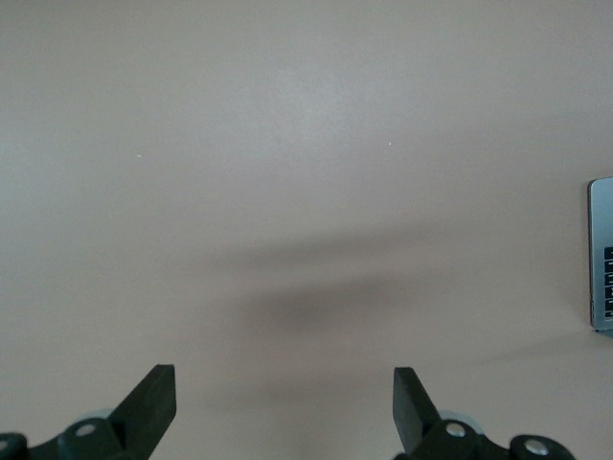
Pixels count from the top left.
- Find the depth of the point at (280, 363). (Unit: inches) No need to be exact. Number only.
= 21
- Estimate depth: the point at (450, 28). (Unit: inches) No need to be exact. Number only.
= 18
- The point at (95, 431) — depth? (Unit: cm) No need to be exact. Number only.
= 10
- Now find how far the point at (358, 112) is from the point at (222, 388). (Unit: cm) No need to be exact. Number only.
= 43
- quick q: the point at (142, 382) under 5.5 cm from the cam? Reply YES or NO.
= NO
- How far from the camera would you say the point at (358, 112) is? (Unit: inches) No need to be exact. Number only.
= 19
